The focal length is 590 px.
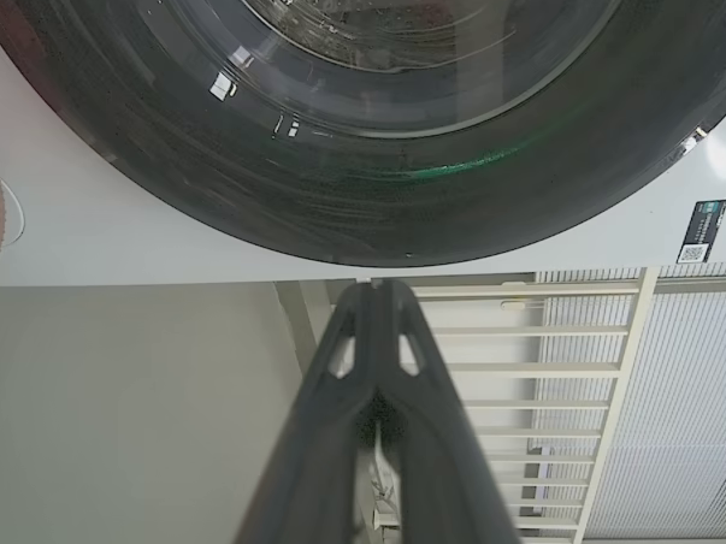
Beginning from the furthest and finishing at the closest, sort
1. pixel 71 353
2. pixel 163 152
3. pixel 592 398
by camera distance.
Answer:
pixel 592 398
pixel 71 353
pixel 163 152

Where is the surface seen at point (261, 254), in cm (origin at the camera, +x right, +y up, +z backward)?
(-8.1, 1.4, -47.9)

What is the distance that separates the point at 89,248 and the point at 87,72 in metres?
0.168

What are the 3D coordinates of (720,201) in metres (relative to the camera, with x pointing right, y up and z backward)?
(0.251, 0.049, -0.401)

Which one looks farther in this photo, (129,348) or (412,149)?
(129,348)

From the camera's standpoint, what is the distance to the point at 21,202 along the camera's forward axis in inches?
18.75

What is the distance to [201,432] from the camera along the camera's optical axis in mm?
1259

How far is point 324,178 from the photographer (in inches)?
17.72

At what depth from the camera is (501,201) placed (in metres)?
0.424

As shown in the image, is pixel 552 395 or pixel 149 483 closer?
pixel 149 483

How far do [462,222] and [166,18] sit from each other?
24.9 centimetres

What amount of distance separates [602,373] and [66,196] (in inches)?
67.87

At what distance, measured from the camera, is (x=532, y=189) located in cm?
41.6

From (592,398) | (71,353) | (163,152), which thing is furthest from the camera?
(592,398)

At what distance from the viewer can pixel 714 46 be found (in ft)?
1.075

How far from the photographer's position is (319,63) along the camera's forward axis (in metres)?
0.422

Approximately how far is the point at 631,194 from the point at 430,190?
5.57 inches

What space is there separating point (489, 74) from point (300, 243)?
186 mm

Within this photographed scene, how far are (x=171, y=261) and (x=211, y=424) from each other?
902mm

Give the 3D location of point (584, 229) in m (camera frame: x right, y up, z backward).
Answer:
(0.163, 0.031, -0.427)

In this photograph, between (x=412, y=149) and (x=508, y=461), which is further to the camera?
(x=508, y=461)

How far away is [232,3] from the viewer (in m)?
0.392

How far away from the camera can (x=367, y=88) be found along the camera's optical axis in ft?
1.407
